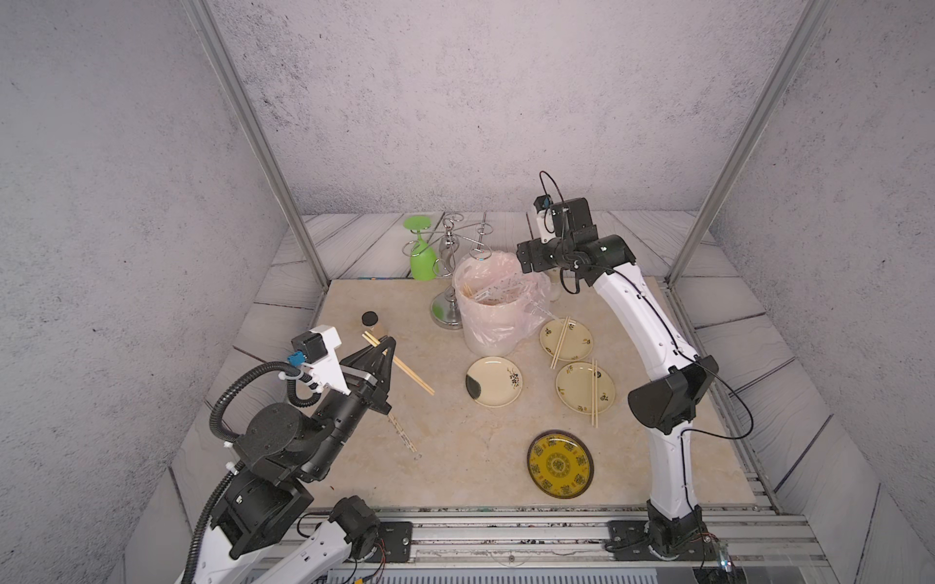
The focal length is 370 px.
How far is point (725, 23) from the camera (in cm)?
74.6
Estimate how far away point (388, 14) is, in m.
0.735
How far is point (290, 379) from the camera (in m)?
0.438
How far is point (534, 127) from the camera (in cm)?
90.5
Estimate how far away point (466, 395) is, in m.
0.955
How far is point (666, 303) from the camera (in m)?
1.186
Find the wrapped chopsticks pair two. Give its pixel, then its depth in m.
(425, 455), 0.867 m
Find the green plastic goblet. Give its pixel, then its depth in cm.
(422, 258), 103.6 cm
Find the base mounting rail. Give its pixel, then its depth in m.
(739, 538), 0.760 m
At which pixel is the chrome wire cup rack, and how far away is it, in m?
(446, 263), 0.984 m
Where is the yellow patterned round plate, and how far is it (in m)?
(559, 462), 0.851 m
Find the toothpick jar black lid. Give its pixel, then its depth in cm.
(370, 318), 102.2 cm
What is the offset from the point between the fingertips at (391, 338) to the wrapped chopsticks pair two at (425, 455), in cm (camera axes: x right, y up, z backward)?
0.7, -30.2, -30.9
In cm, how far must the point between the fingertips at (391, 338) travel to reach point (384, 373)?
5.3
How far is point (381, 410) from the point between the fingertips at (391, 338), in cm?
11.0
